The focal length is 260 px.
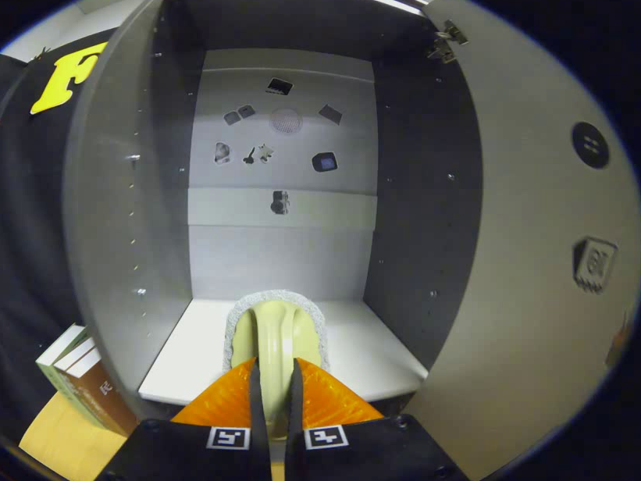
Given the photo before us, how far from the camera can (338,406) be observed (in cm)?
8.6

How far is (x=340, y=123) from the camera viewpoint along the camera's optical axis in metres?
0.444

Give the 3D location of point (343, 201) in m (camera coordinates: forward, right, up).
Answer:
(0.472, 0.044, 0.084)

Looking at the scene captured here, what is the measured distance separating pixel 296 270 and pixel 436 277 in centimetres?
26.9

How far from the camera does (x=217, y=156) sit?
411 millimetres

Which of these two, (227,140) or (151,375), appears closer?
(151,375)

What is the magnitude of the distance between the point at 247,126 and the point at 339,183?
0.206 meters

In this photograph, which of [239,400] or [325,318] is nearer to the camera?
[239,400]

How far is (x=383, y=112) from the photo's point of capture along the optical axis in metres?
0.421

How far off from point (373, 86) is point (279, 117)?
0.727ft

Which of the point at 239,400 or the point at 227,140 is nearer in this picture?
the point at 239,400

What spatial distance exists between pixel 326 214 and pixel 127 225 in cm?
33.6

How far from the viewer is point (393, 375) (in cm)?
27.5

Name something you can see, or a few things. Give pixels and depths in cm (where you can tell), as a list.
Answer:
- pale yellow-green brush (275,339)
- round black fitting (590,145)
- square tag (594,263)
- grey cabinet (115,198): 18.1 cm
- light wooden tabletop (65,441)

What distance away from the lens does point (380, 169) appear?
46.0 cm

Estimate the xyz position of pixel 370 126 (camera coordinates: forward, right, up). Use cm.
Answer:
(45.5, 10.7, 25.6)

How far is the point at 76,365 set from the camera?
215 mm

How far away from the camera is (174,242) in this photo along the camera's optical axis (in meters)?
0.355
